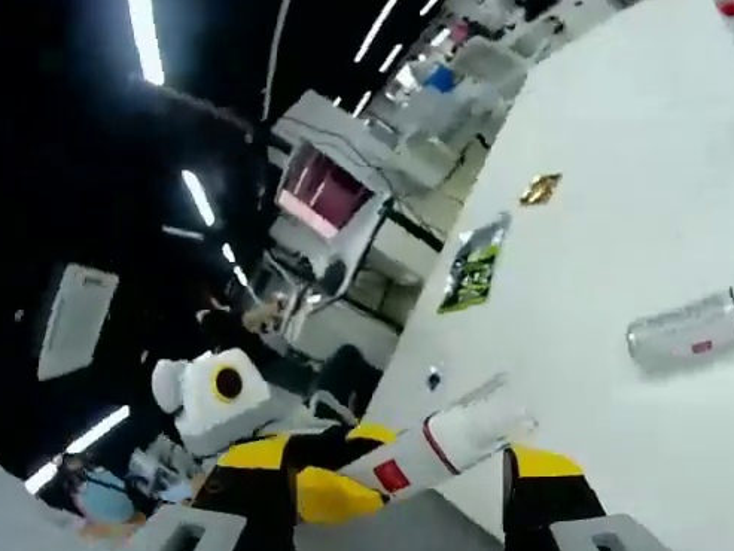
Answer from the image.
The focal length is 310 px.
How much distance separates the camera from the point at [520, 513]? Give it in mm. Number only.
55
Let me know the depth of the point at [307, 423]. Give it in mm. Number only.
213
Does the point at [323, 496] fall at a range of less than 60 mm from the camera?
no
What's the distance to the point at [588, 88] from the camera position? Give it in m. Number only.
0.400
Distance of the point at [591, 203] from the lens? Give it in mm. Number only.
279
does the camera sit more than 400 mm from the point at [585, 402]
no
